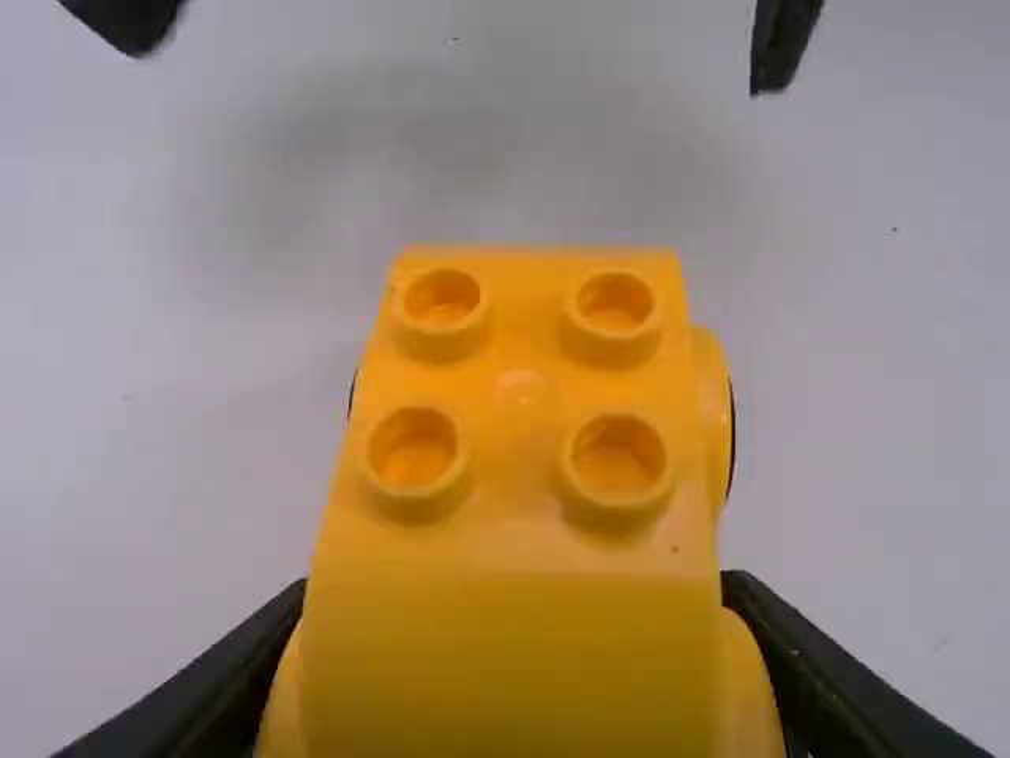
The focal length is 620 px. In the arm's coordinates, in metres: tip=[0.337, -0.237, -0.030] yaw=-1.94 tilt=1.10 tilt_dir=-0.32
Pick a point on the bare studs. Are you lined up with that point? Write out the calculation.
Bare studs: at (617, 461)
Where the gripper would land if lowered straight down: (521, 608)
Offset right in the picture ≈ 0.014 m
Offset up in the picture ≈ 0.005 m
Picture right, in the arm's axes = (cos(yaw), sin(yaw)) = (cos(-1.94), sin(-1.94)) = (-0.361, -0.933)
Picture up, in the arm's axes = (-sin(yaw), cos(yaw)) = (0.933, -0.361)
Move = offset right × picture right + offset up × picture up = 0.014 × (-0.361, -0.933) + 0.005 × (0.933, -0.361) = (0.000, -0.015) m
Goal = tip + move = (0.337, -0.237) + (0.000, -0.015) = (0.337, -0.252) m
Length of the move = √(0.000² + (-0.015)²) = 0.015 m
Lined up (within 0.02 m)? 0.015 < 0.02, so yes
